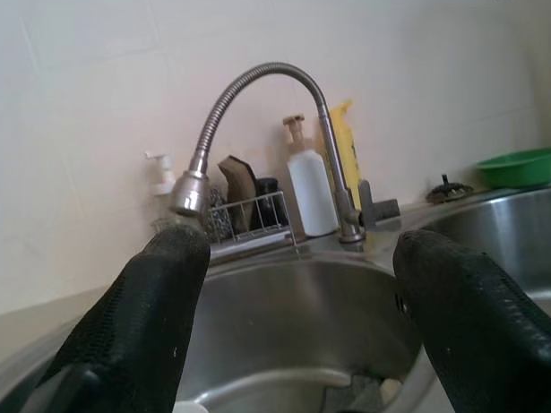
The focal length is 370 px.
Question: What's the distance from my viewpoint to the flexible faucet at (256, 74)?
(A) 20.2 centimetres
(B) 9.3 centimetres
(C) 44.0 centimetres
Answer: (C)

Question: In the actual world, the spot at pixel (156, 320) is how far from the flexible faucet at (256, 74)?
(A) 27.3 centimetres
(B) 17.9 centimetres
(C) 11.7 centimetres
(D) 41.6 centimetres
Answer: (D)

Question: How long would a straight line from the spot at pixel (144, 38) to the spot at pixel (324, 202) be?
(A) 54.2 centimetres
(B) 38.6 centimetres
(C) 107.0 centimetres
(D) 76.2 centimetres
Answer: (B)

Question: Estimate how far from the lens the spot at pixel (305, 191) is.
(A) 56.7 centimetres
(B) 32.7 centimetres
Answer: (A)

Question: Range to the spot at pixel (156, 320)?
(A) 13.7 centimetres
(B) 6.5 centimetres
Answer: (B)

